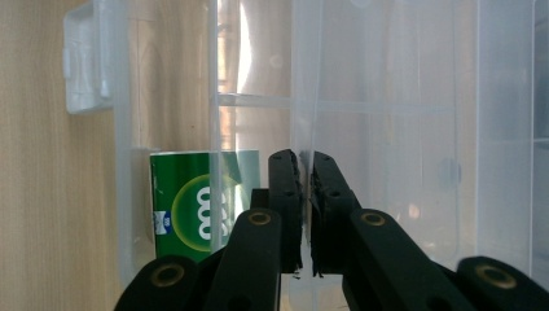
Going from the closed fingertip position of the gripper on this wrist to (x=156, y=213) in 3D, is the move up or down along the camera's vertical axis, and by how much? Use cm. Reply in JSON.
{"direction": "down", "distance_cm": 3.0}

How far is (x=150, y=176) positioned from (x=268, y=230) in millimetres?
136

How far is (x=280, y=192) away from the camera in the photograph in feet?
0.276

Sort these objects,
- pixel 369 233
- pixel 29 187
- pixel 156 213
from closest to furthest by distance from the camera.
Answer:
1. pixel 369 233
2. pixel 156 213
3. pixel 29 187

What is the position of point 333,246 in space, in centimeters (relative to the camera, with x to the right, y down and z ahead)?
(1.7, 2.7, 8.1)

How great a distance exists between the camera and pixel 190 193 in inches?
7.28

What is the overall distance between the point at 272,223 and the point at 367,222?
0.025 metres

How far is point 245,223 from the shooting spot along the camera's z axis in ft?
0.235

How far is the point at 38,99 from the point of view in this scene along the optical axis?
0.725 ft

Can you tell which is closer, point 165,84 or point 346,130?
point 346,130

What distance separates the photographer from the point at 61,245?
0.226m

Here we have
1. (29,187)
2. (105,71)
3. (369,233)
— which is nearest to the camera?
(369,233)

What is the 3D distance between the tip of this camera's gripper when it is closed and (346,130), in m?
0.087

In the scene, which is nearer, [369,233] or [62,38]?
[369,233]

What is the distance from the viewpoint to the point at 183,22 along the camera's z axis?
0.266 meters

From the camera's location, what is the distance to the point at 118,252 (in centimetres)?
24.3

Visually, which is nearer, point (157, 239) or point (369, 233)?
point (369, 233)

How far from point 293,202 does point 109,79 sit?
134 mm

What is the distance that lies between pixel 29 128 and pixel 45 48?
66 millimetres

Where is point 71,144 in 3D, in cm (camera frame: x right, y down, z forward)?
(-16.6, -0.9, 23.0)

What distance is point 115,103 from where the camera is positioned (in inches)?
6.22

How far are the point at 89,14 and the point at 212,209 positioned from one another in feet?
0.492

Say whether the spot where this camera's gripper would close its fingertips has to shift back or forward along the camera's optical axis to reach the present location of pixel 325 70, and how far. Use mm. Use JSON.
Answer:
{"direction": "forward", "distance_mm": 74}

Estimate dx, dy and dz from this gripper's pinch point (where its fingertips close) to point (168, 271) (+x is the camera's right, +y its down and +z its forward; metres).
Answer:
(-0.031, 0.018, -0.054)

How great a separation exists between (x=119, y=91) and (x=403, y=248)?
160 millimetres

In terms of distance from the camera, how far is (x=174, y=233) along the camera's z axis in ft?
0.598

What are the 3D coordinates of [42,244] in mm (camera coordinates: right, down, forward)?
(-183, 70, 220)
